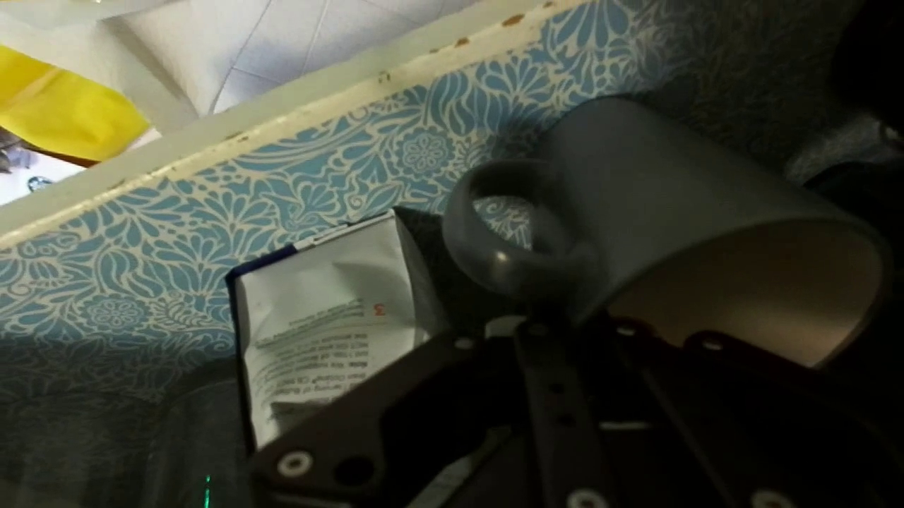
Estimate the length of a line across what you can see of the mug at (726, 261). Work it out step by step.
Actual size ≈ 12.6 cm
Edges: (483, 164), (869, 319)
Size in the image = √((869 − 483)² + (319 − 164)²) = 416 px
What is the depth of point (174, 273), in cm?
19.8
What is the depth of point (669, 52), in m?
0.200
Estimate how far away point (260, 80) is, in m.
0.519
